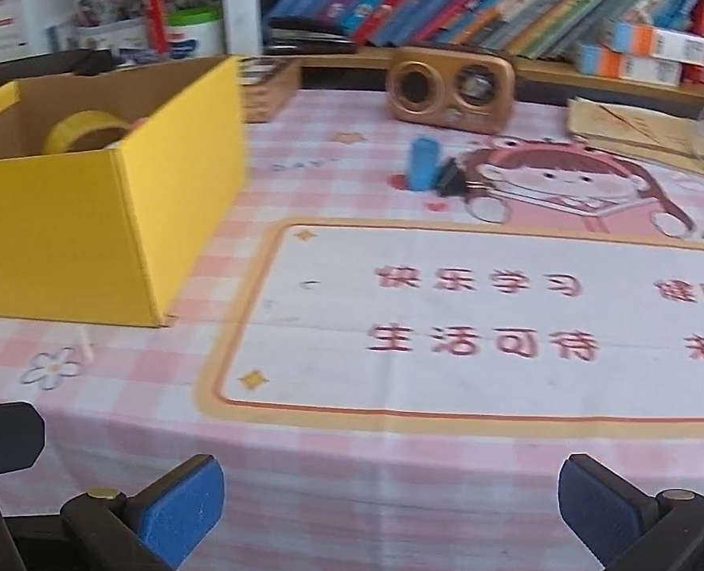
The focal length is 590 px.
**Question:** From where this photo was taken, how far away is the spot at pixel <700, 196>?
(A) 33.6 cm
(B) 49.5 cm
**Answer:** B

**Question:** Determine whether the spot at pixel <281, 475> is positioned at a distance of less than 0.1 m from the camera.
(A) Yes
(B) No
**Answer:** B

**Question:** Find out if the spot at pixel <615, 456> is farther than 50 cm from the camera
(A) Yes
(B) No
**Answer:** B

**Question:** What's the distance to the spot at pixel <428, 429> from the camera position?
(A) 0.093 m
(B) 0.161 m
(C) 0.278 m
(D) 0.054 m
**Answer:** C

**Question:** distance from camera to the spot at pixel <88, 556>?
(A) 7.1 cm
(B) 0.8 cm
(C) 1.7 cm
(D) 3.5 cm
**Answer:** A

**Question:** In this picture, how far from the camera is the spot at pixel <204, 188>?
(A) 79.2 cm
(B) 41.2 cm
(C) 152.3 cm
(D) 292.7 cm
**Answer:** B

